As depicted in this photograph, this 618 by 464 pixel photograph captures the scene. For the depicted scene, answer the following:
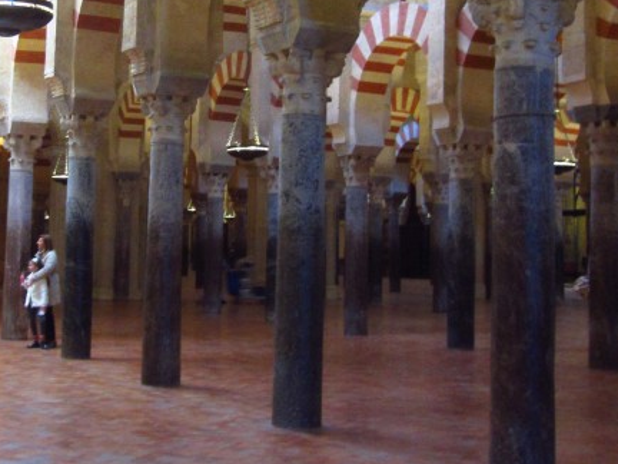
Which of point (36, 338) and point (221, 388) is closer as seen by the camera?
point (221, 388)

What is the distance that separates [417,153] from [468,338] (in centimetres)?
1303

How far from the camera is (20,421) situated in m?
5.97

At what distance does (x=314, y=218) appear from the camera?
5914 mm

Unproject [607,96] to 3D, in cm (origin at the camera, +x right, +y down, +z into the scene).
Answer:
(231, -107, 926)

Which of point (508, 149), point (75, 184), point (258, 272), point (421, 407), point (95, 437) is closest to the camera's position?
point (508, 149)

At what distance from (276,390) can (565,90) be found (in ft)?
15.7

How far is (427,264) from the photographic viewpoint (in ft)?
94.9

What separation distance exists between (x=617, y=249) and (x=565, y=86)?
4.62 feet

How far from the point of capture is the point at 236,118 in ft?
51.0

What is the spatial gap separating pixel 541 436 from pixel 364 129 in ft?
29.3

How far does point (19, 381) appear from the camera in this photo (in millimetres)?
7669

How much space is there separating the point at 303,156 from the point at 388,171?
11.1 metres

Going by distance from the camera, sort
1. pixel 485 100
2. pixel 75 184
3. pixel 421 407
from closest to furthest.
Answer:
pixel 421 407 < pixel 75 184 < pixel 485 100

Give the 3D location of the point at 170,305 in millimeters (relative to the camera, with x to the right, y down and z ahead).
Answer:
(-916, 486, 7684)

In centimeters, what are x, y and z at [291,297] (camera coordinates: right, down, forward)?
(-10, 33, 601)

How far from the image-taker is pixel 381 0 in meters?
13.2

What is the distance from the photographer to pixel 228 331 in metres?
12.5

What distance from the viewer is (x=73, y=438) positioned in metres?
5.49

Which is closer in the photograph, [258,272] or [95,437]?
[95,437]

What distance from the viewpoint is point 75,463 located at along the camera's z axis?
16.1ft

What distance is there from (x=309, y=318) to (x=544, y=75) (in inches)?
76.2

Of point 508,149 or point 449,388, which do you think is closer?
point 508,149
